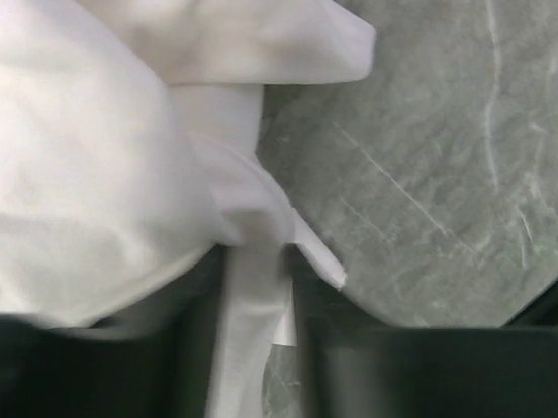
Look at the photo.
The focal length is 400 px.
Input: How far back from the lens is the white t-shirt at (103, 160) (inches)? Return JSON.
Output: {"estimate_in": 4.0}
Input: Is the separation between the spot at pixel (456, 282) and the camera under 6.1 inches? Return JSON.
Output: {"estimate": false}
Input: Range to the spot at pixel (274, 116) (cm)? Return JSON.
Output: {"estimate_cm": 16.7}
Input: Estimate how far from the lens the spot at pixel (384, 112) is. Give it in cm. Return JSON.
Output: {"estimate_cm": 17.6}
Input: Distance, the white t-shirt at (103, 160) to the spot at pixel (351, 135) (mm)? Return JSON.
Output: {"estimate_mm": 110}
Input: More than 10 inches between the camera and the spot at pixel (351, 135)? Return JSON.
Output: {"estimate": false}
